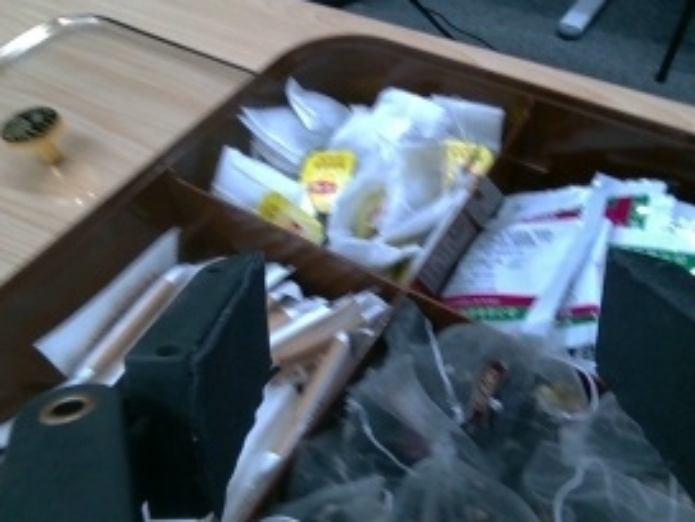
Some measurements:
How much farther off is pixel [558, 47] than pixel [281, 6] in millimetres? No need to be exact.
1073 mm
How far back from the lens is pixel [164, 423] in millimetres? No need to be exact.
70 mm
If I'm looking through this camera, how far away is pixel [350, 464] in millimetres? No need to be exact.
185 mm
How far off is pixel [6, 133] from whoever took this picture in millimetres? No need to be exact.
323 mm
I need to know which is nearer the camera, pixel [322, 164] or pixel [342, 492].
pixel [342, 492]
